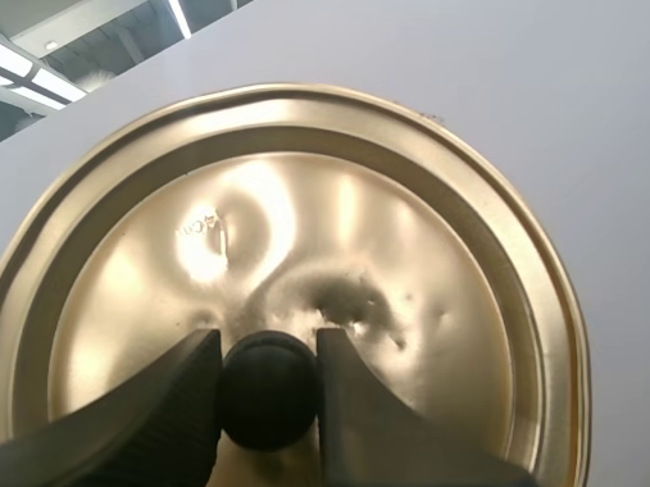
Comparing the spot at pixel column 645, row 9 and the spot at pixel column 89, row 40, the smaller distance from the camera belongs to the spot at pixel column 645, row 9.
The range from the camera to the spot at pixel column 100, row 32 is 183.1 cm.
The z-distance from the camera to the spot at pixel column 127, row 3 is 170.3 cm.
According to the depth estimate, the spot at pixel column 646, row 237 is 42.7 cm from the camera.
